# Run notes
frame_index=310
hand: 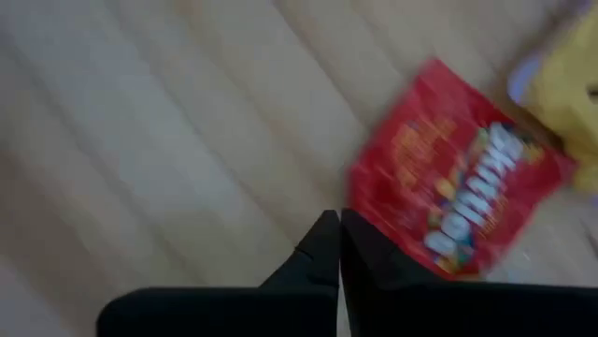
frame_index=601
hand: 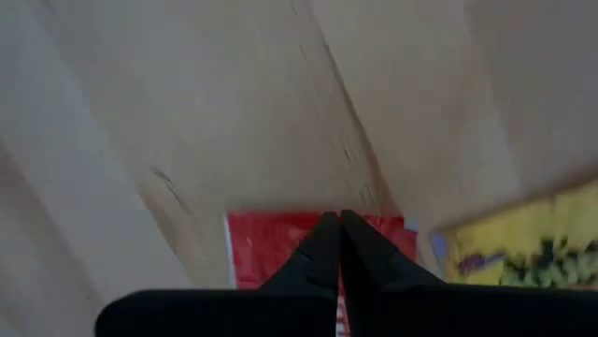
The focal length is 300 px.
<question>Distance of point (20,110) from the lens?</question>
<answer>It's roughly 4.8 inches from the lens.</answer>
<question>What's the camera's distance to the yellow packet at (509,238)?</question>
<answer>I'd estimate 4.5 inches.</answer>
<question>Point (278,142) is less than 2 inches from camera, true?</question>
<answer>no</answer>
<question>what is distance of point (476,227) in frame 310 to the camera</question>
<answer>It's about 4.9 inches away.</answer>
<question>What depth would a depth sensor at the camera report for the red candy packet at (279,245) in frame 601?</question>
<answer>Depth: 4.8 inches.</answer>
